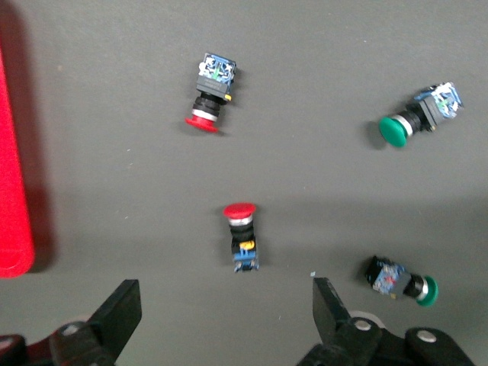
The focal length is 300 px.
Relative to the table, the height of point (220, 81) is 2.9 cm.
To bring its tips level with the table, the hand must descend 21.0 cm.
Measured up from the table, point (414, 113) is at 2.0 cm.
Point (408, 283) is 2.3 cm above the table.
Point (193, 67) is 0.0 cm above the table.
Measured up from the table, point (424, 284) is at 2.6 cm.
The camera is 35.4 cm above the table.
